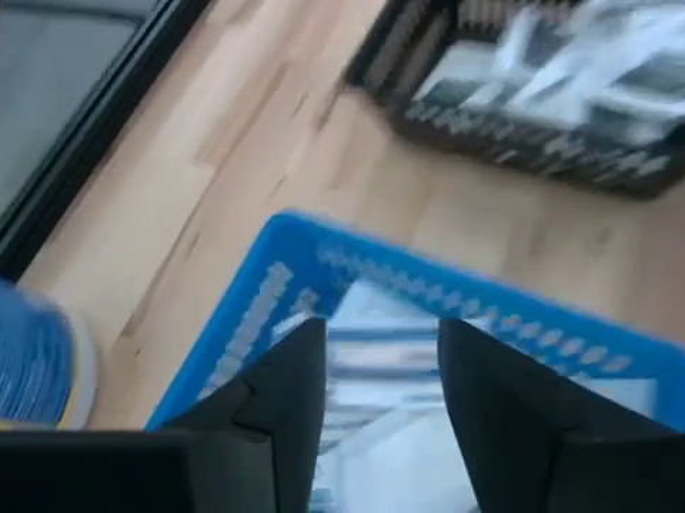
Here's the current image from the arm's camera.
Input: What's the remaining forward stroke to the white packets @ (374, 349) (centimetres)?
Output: 7.0 cm ahead.
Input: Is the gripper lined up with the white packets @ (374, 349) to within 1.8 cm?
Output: No.
